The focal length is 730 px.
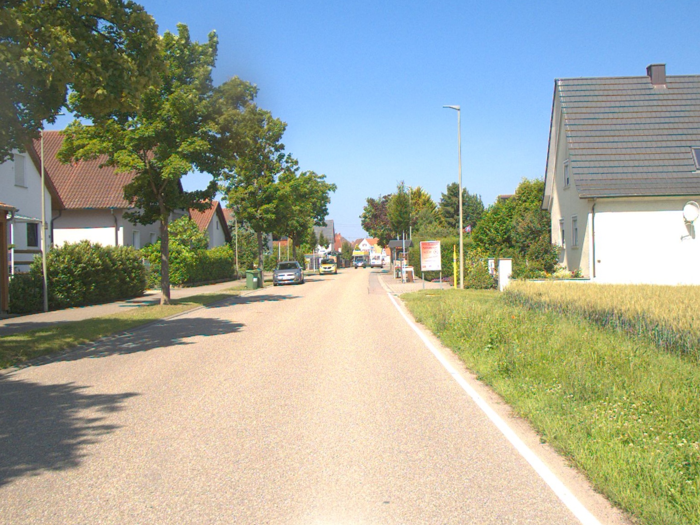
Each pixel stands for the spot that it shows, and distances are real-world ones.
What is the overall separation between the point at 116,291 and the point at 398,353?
2140 cm

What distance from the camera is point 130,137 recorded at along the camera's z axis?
2320 centimetres

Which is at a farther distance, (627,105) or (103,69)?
(627,105)

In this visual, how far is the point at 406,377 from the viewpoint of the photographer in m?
9.64

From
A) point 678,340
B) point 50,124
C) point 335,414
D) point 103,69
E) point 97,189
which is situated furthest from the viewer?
point 97,189

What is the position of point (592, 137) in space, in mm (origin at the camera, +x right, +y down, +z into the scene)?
(11493, -5619, 34355)

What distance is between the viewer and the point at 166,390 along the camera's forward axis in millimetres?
8815

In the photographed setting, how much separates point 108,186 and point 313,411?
39975mm

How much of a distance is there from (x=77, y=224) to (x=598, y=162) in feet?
95.7

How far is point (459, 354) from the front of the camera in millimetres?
11658

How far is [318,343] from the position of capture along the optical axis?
1330 cm

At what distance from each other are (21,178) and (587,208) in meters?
25.4

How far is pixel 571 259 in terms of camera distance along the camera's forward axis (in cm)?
3594

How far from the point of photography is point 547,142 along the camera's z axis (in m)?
38.1

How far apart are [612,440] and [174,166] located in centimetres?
1856

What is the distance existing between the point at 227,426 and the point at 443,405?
7.96ft

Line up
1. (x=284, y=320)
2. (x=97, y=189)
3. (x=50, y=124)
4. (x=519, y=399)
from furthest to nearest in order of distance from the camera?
(x=97, y=189) > (x=284, y=320) > (x=50, y=124) > (x=519, y=399)

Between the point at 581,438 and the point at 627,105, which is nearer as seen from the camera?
the point at 581,438

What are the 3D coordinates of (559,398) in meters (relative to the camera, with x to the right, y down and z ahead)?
(2.13, 1.32, 7.41)

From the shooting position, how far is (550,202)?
39758mm

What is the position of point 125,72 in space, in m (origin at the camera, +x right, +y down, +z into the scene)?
(-3.81, -3.08, 12.51)

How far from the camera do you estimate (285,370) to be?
398 inches

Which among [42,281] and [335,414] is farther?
[42,281]
